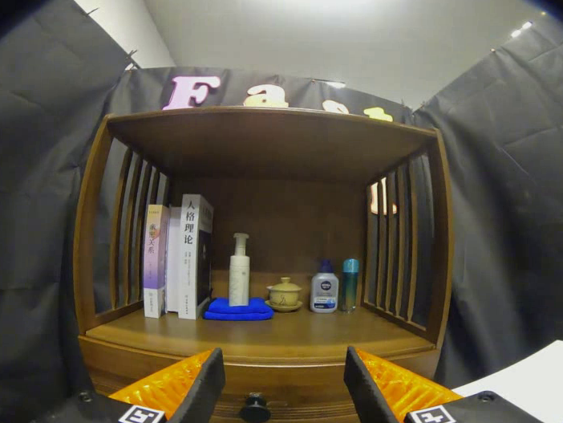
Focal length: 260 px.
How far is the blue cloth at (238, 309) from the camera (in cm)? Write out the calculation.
Actual span ≈ 12.5 cm
Edge pixels: (207, 309), (271, 309)
Apparent span = 271 - 207 = 64 px
Distance from the camera = focal length · actual span / apparent span = 260 · 12.5 / 64 = 50.8 cm
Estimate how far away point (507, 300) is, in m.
0.728
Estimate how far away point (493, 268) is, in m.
0.813
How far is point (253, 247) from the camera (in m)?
0.656
